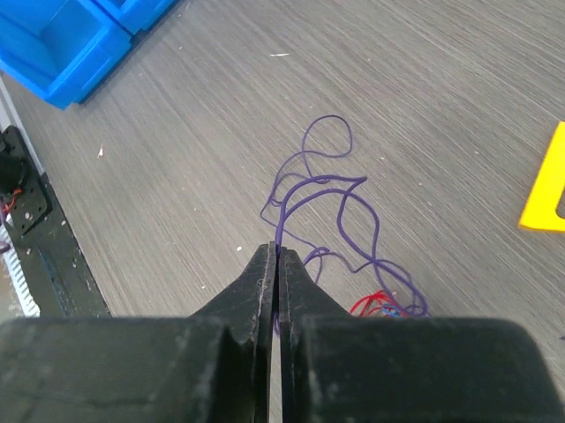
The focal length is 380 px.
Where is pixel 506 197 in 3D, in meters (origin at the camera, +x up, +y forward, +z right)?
(0.012, 0.338, 0.200)

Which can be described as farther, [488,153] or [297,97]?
[297,97]

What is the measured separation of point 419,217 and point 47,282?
50.3cm

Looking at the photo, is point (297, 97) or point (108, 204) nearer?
point (297, 97)

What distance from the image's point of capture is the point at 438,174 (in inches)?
14.39

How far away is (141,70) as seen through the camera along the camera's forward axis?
55.8 centimetres

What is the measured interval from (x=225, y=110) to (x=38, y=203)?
0.329 meters

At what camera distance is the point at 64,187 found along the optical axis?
1.864 ft

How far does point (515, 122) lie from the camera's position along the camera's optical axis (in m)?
0.348

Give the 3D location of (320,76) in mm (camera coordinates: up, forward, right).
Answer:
(156, 439, 43)

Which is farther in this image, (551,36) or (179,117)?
(179,117)

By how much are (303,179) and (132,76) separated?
32.6cm

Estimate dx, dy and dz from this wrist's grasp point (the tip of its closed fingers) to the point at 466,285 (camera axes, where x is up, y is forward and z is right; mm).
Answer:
(-48, 187, 166)

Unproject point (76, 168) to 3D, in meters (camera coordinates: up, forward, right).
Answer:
(0.064, 0.566, -0.306)

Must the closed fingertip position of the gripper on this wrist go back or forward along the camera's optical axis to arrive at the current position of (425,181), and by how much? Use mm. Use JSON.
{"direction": "forward", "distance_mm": 219}

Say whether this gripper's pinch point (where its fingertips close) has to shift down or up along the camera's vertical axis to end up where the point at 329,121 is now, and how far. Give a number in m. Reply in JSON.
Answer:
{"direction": "up", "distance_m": 0.117}

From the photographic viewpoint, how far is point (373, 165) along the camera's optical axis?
1.287 ft

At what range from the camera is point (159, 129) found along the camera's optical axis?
20.41 inches

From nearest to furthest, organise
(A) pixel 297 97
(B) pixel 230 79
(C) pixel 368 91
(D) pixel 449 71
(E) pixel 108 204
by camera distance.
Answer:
(D) pixel 449 71, (C) pixel 368 91, (A) pixel 297 97, (B) pixel 230 79, (E) pixel 108 204

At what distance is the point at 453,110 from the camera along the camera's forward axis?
372 millimetres

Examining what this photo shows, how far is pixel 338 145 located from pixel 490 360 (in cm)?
39.1

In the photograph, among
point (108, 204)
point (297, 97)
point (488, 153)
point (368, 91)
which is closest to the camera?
point (488, 153)

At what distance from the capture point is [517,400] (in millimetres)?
30

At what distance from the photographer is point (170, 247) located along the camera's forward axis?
0.469m

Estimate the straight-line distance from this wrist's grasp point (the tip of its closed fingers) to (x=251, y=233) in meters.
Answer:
0.283

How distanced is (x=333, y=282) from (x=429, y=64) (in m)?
0.245

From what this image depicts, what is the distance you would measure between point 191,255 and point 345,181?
20.2 centimetres
